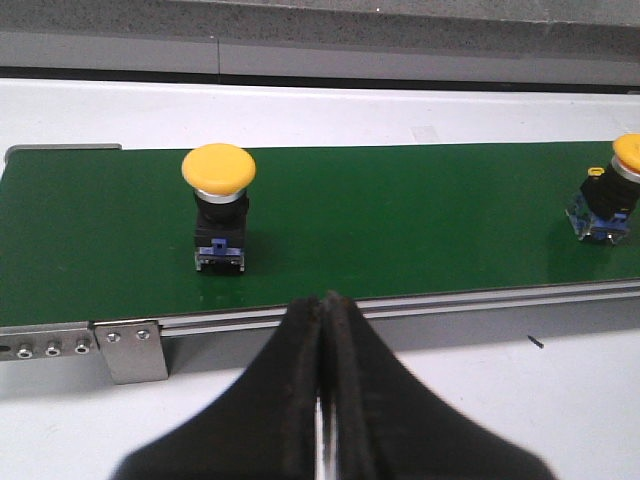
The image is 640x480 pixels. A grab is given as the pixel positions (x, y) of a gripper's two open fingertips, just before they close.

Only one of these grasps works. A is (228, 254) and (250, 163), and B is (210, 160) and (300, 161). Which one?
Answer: A

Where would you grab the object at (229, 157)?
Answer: [[166, 205], [273, 202]]

